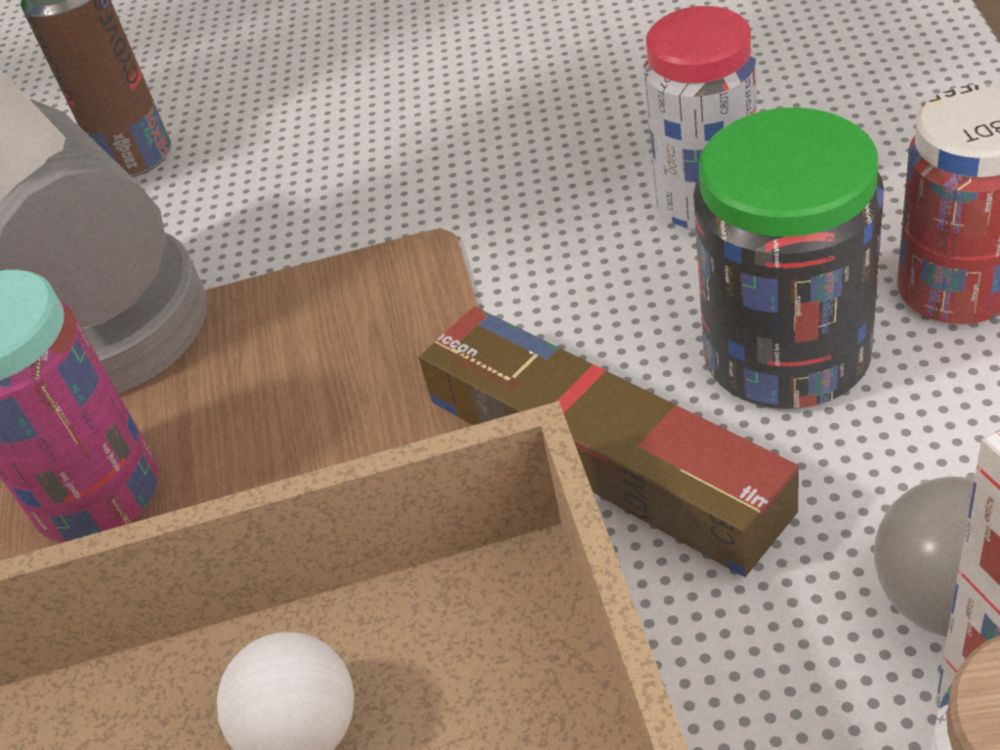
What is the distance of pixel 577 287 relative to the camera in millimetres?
726

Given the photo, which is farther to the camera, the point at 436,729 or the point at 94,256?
the point at 94,256

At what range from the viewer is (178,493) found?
66.3 cm

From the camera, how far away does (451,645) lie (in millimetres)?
569

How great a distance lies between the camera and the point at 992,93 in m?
0.606

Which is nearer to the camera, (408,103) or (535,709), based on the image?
(535,709)

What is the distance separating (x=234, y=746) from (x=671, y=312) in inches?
13.07

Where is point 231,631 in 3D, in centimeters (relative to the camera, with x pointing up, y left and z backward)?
(-12.0, 12.6, -59.4)

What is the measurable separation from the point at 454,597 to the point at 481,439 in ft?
0.271

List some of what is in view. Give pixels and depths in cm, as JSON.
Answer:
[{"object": "jar", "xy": [788, 255], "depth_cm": 55.8}, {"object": "ball", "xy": [285, 695], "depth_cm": 50.4}]

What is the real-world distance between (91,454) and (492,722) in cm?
23.3

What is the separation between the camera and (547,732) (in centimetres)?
53.2

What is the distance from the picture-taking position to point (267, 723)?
502 millimetres

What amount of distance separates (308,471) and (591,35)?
0.416 metres

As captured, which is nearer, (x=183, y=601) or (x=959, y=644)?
(x=959, y=644)

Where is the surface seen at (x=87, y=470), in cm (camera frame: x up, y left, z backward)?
(-4.6, 20.0, -61.2)

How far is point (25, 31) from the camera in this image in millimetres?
1046

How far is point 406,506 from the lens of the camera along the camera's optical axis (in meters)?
0.571
